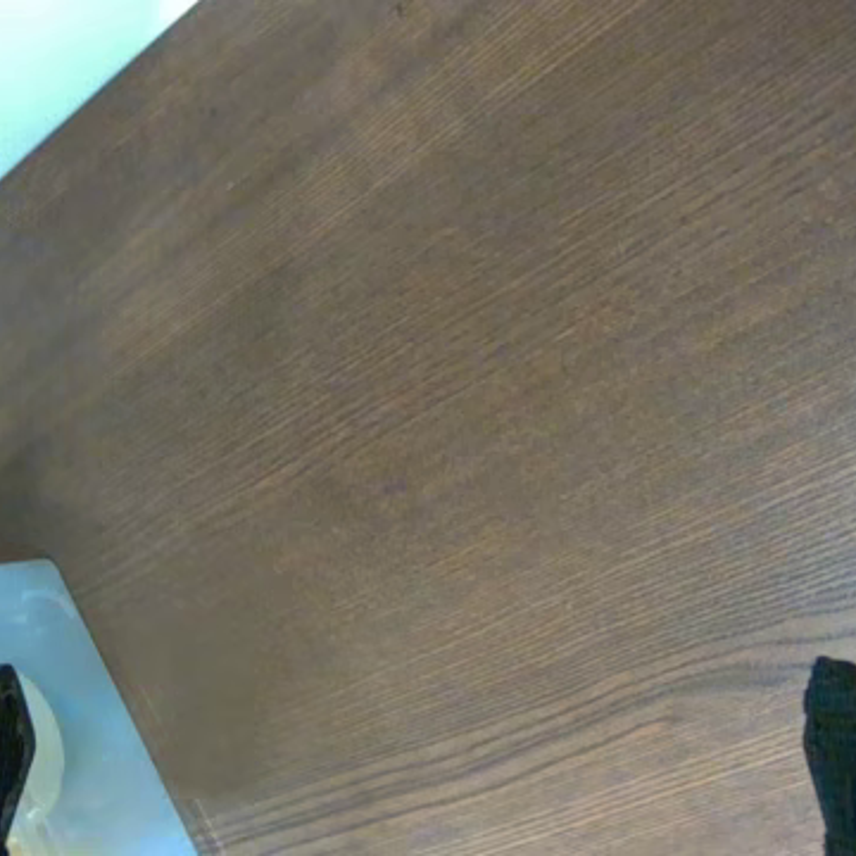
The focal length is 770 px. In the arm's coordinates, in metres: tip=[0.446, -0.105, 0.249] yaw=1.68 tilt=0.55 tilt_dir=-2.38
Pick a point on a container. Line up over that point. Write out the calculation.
Container: pixel (86, 712)
Spot straight below the gripper: (608, 505)
Gap right in the image ≈ -0.265 m
Gap up in the image ≈ -0.119 m
Image right, in the arm's axes = (cos(yaw), sin(yaw)) = (cos(1.68), sin(1.68)) = (-0.109, 0.994)
Image up, in the arm's axes = (-sin(yaw), cos(yaw)) = (-0.994, -0.109)
Move = gap right · image right + gap up · image up = -0.265 · (-0.109, 0.994) + (-0.119) · (-0.994, -0.109) = (0.147, -0.250) m
Target = tip + move = (0.446, -0.105) + (0.147, -0.250) = (0.593, -0.355) m
Length of the move = √(0.147² + (-0.250)²) = 0.290 m
Lined up before moving (within 0.02 m)? 0.290 ≥ 0.02, so no
